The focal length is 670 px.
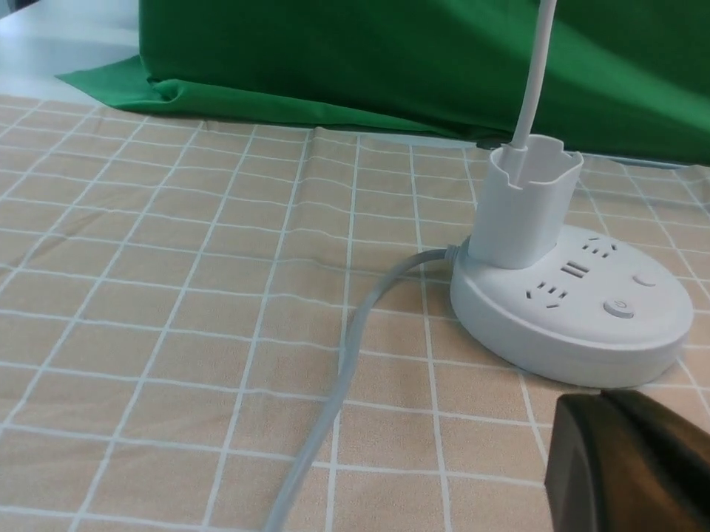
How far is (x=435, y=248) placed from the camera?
18.07 inches

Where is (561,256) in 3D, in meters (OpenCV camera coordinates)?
(0.124, -0.006, 0.404)

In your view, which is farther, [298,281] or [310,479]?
[298,281]

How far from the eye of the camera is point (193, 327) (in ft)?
1.188

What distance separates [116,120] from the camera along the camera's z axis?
22.95 inches

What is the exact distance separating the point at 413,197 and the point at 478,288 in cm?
15.9

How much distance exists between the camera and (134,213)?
45.8cm

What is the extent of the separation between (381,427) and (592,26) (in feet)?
1.407

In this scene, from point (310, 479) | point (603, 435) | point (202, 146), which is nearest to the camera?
point (603, 435)

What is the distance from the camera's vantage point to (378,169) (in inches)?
21.90

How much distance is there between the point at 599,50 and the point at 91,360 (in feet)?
1.604

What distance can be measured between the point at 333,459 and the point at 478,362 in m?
0.106

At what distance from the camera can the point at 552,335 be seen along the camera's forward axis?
0.347m

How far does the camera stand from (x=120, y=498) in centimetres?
26.8

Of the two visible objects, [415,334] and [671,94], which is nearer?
[415,334]

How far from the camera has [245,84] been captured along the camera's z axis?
25.16 inches

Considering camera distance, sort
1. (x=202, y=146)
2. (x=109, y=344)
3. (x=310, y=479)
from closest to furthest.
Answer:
(x=310, y=479), (x=109, y=344), (x=202, y=146)

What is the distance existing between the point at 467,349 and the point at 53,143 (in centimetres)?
37.1

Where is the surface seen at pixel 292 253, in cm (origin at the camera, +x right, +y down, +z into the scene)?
(-4.1, -0.8, 43.5)

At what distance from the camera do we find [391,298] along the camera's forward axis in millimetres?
404

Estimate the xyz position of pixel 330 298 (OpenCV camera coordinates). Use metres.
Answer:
(-0.014, 0.019, 0.398)

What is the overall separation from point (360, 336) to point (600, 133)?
368 millimetres

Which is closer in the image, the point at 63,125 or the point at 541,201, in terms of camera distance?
the point at 541,201
